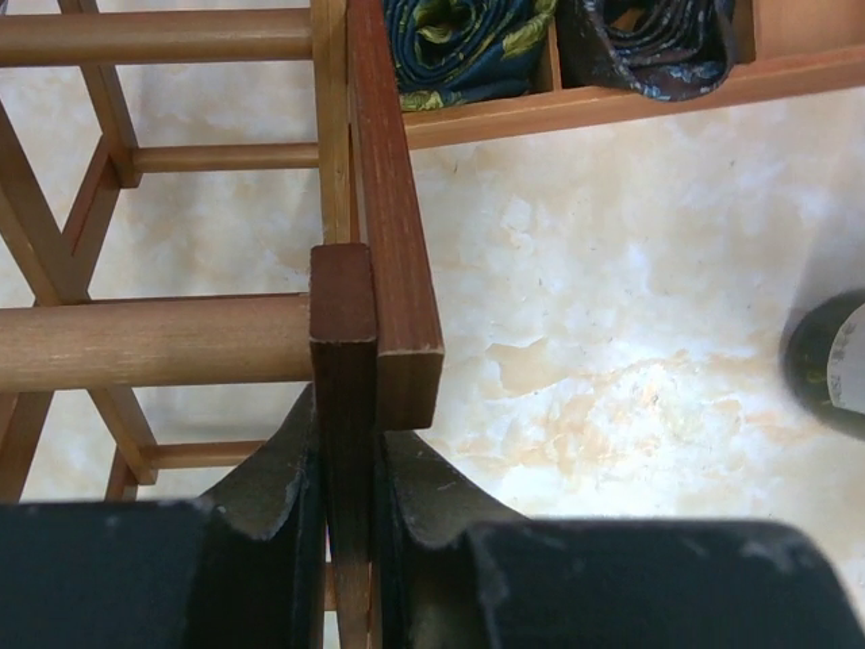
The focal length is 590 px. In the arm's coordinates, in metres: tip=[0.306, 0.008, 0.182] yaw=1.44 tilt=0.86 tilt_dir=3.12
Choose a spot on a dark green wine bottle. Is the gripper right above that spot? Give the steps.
Dark green wine bottle: at (848, 358)
Spot straight below the gripper: (387, 357)
Gap right in the picture ≈ 0.201 m
Gap up in the picture ≈ 0.005 m
Picture right, in the arm's axes = (cos(yaw), sin(yaw)) = (cos(1.44), sin(1.44)) = (0.130, 0.991)
Picture up, in the arm's axes = (-sin(yaw), cos(yaw)) = (-0.991, 0.130)
Move = gap right * picture right + gap up * picture up = 0.201 * (0.130, 0.991) + 0.005 * (-0.991, 0.130) = (0.021, 0.200) m
Goal = tip + move = (0.306, 0.008) + (0.021, 0.200) = (0.327, 0.208) m
Distance to move = sqrt(0.021^2 + 0.200^2) = 0.201 m
Lined up (within 0.02 m)? 0.201 >= 0.02, so no
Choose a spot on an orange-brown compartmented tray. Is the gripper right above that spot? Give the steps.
Orange-brown compartmented tray: at (815, 60)
Spot straight below the gripper: (387, 357)
Gap right in the picture ≈ 0.181 m
Gap up in the picture ≈ 0.130 m
Picture right, in the arm's axes = (cos(yaw), sin(yaw)) = (cos(1.44), sin(1.44)) = (0.130, 0.991)
Picture up, in the arm's axes = (-sin(yaw), cos(yaw)) = (-0.991, 0.130)
Move = gap right * picture right + gap up * picture up = 0.181 * (0.130, 0.991) + 0.130 * (-0.991, 0.130) = (-0.105, 0.196) m
Goal = tip + move = (0.306, 0.008) + (-0.105, 0.196) = (0.201, 0.204) m
Distance to move = sqrt((-0.105)^2 + 0.196^2) = 0.222 m
Lined up (within 0.02 m)? 0.222 >= 0.02, so no
